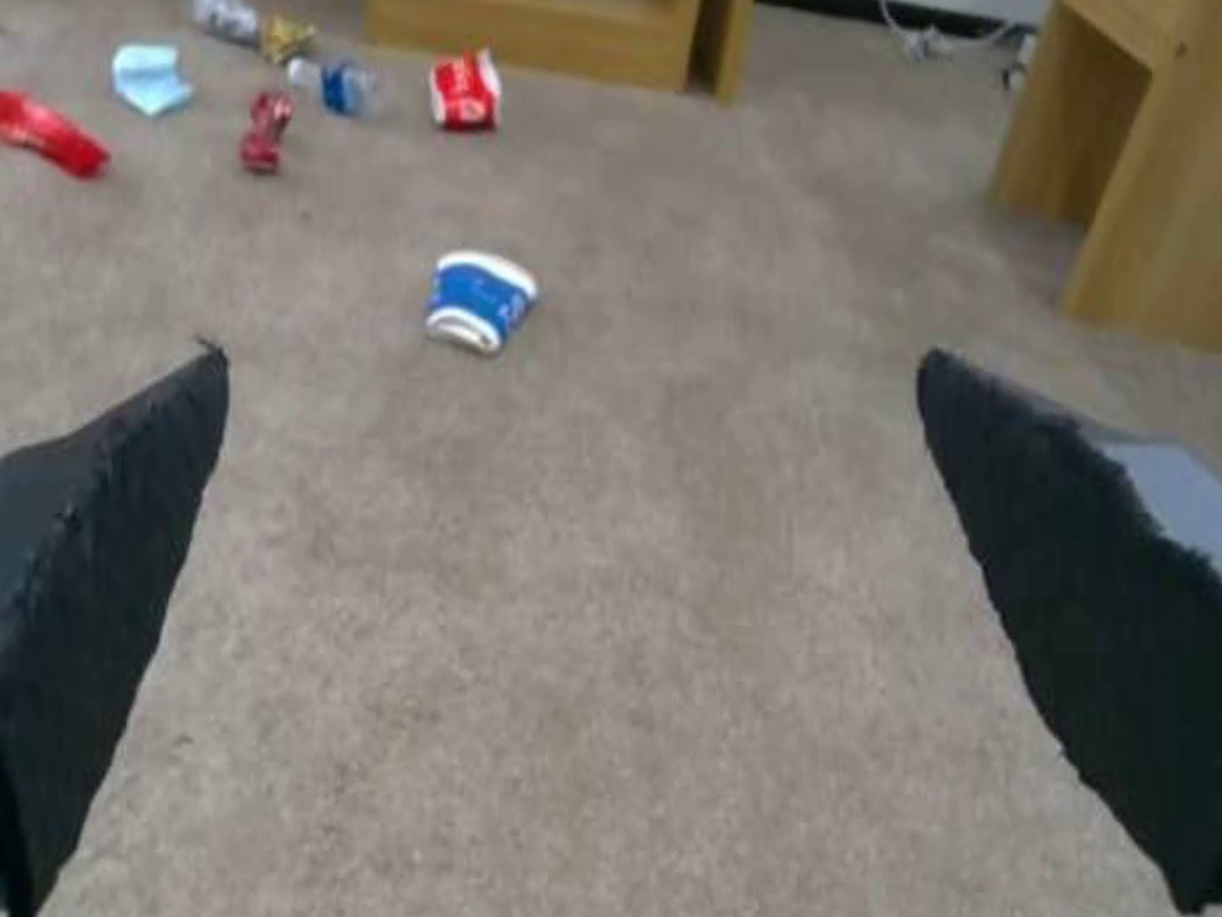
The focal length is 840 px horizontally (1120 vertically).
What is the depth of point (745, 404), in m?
0.90
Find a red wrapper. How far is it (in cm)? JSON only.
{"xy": [11, 116], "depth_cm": 105.5}
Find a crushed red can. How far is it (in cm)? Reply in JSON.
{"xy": [467, 81], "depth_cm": 129.5}
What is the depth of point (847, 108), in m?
1.63
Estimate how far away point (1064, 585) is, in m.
0.10
